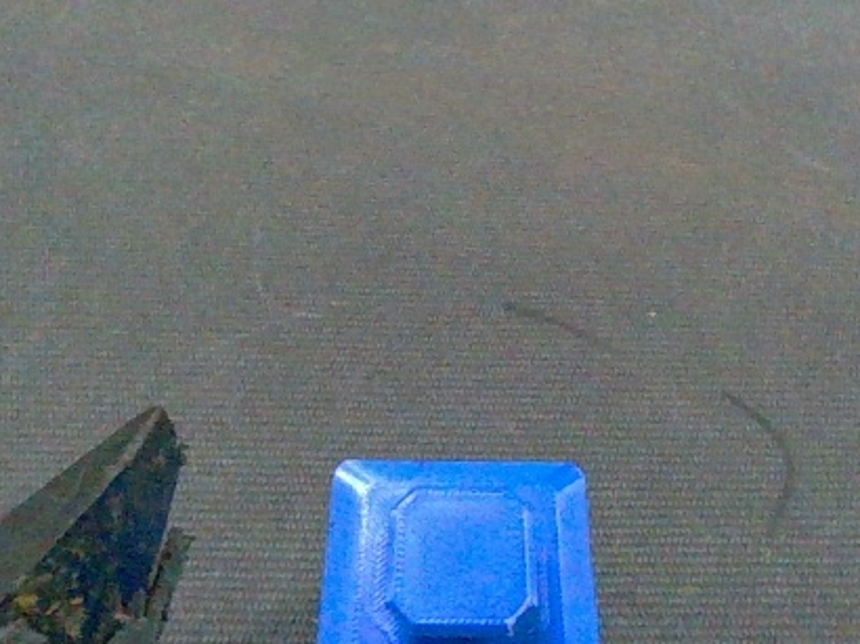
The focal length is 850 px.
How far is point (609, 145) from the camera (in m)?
0.315
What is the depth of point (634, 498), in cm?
22.5
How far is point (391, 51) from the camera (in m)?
0.347
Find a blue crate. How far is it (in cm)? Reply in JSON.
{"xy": [458, 596], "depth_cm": 12.1}
